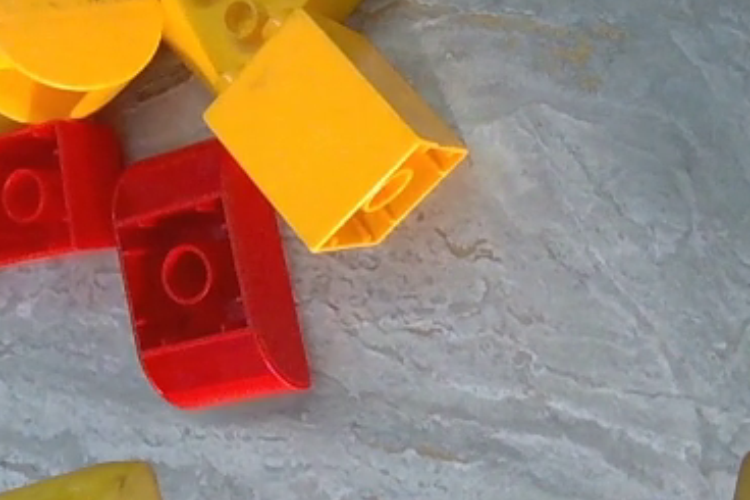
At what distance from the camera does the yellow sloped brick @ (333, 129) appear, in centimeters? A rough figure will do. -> 15 centimeters
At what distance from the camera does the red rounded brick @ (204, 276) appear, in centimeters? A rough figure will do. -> 18 centimeters
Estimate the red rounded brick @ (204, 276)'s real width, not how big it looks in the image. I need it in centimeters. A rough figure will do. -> 4 centimeters
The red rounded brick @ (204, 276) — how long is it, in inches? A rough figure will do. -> 2 inches
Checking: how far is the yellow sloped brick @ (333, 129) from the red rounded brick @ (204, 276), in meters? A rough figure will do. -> 0.05 meters
